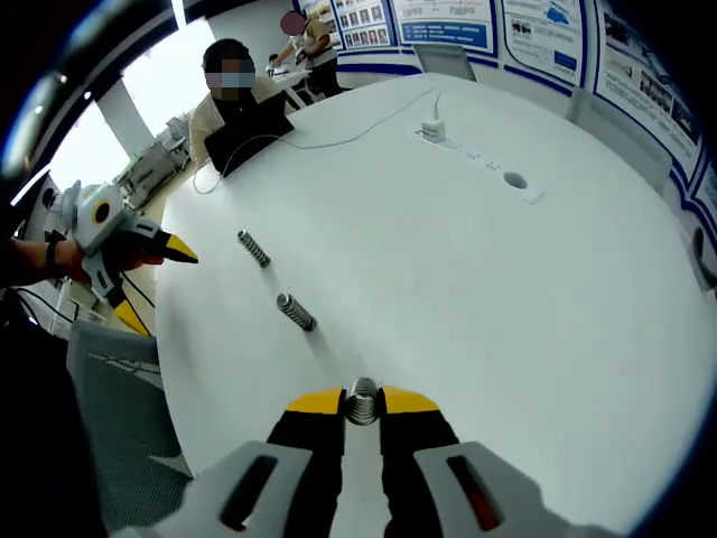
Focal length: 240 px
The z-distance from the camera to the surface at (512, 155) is 32 cm.
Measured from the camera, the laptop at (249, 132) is 45 cm away.
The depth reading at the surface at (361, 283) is 24 cm.
